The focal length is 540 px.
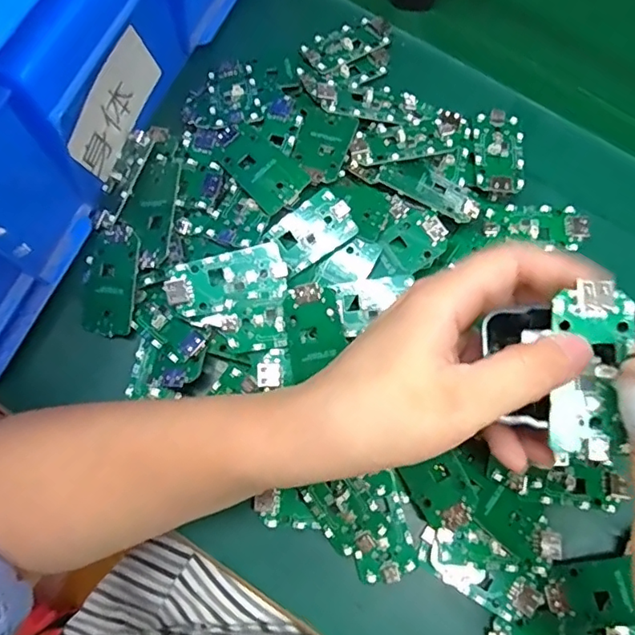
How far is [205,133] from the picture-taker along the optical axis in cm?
32.7

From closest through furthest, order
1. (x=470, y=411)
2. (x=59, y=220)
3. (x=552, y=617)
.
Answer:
(x=470, y=411), (x=552, y=617), (x=59, y=220)

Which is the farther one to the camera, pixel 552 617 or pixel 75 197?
pixel 75 197

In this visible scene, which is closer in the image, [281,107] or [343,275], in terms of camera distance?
[343,275]

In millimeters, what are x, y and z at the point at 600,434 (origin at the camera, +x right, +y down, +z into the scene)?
(102, 42, 192)

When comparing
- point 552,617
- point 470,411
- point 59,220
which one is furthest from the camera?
point 59,220

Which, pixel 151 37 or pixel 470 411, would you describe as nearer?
pixel 470 411

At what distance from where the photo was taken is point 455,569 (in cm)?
28.0

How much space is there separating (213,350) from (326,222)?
0.096 metres

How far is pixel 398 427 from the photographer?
18.4 cm

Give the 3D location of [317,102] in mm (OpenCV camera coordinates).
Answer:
(0, -137, 341)

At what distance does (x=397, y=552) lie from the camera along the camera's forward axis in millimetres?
288

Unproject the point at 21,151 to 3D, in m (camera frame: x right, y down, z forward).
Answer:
(-0.142, -0.080, 0.263)

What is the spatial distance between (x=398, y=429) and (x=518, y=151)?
0.234m

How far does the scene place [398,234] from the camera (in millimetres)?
307

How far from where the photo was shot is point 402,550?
288 millimetres

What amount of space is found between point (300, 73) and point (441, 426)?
10.49 inches

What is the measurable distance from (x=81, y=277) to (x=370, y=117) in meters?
0.202

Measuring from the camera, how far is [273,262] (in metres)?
0.295

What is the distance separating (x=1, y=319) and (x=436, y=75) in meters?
0.309

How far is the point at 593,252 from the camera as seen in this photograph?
33.5 cm

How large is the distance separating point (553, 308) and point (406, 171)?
154 mm

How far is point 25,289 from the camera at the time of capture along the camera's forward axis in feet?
0.996
